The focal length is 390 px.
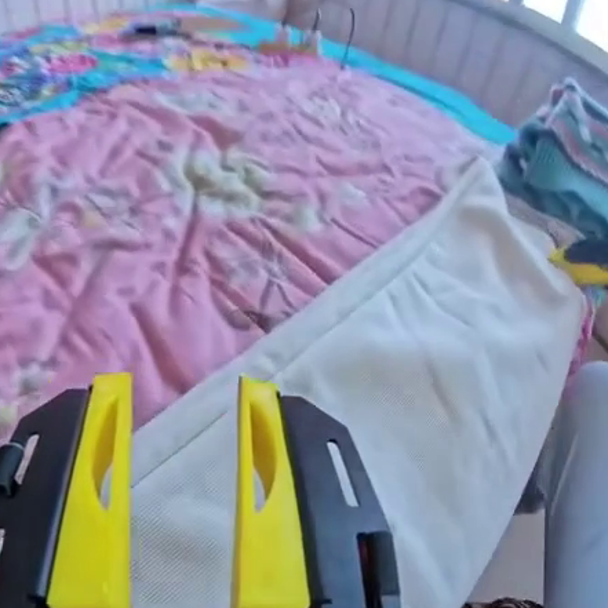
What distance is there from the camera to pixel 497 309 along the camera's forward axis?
1.637 feet

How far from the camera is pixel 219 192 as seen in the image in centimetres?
52.9

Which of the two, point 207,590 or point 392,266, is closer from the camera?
point 207,590

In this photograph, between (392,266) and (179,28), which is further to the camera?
(179,28)

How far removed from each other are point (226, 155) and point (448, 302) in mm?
394

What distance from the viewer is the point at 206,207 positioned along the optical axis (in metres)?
0.502

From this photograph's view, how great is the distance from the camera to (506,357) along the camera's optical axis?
441mm

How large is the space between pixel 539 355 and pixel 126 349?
0.490 meters

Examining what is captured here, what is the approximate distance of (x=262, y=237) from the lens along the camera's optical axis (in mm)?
475

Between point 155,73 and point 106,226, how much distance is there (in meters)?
0.659

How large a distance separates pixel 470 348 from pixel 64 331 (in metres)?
0.428

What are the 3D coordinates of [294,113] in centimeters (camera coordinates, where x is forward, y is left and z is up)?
(77.2, 0.2, 39.0)

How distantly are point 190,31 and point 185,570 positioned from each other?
1587mm

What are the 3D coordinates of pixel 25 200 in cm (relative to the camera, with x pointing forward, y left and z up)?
(43.3, 36.5, 16.0)

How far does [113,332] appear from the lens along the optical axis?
0.334 m

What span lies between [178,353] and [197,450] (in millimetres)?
124

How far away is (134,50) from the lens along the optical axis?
993 mm

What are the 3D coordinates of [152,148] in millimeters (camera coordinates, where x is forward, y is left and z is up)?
(575, 227, 259)

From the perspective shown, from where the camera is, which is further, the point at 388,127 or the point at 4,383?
the point at 388,127

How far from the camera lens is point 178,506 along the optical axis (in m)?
0.213

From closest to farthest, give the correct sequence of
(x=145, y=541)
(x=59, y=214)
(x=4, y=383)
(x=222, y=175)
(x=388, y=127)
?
(x=145, y=541)
(x=4, y=383)
(x=59, y=214)
(x=222, y=175)
(x=388, y=127)

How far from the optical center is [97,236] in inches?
16.56

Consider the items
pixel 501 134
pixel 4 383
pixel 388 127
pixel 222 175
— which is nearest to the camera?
pixel 4 383
